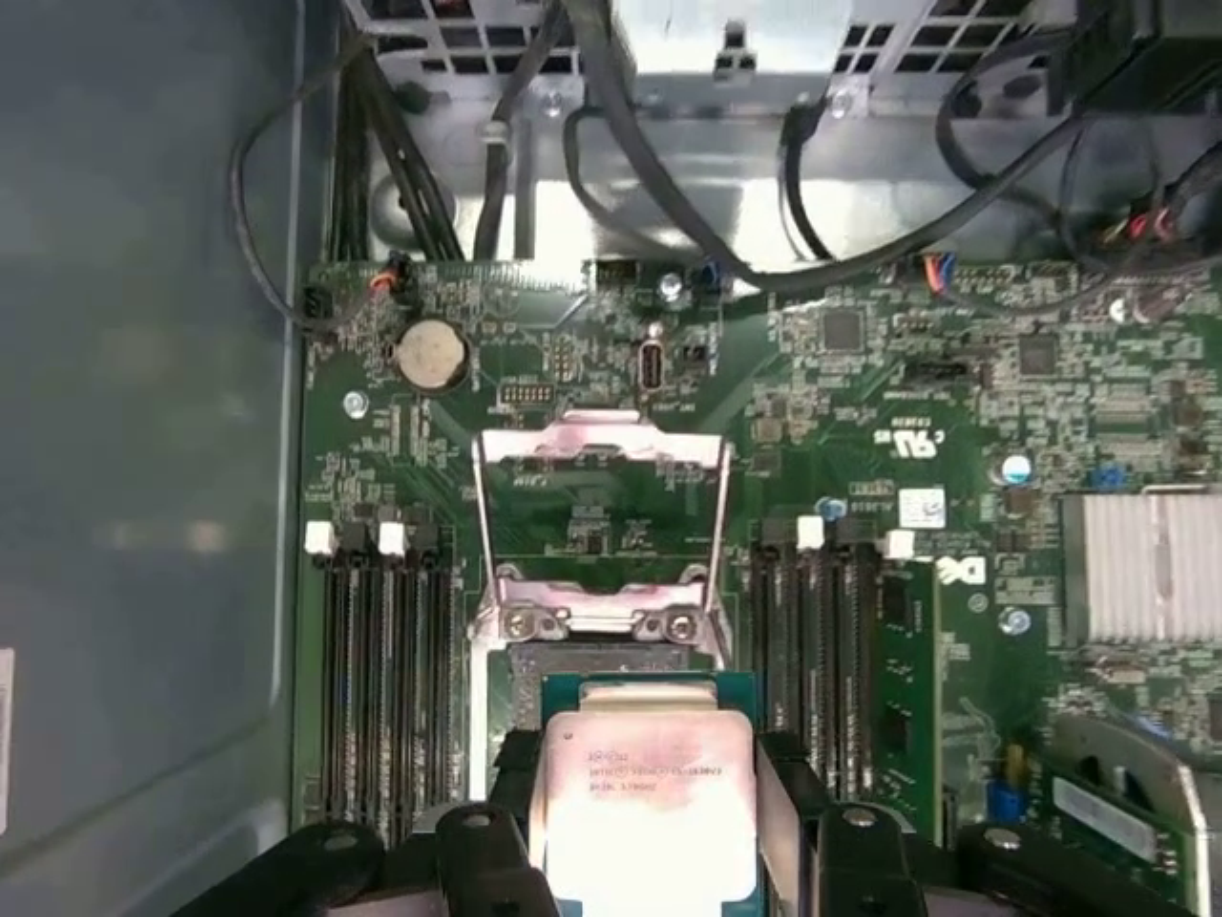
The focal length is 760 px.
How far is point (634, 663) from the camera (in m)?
0.216
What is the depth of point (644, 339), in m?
0.225
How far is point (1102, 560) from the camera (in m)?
0.211
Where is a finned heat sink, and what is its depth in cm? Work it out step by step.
Position in the image: (1146, 562)
Opposite edges: (1141, 495), (1143, 640)
Size in pixels = √((1143 − 1141)² + (640 − 495)²) = 145 px
Physical size ≈ 4.1 cm
Depth = focal length × physical size / size in pixels = 760 × 4.1 / 145 = 21.5 cm
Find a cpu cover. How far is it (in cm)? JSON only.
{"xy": [604, 432], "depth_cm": 22.5}
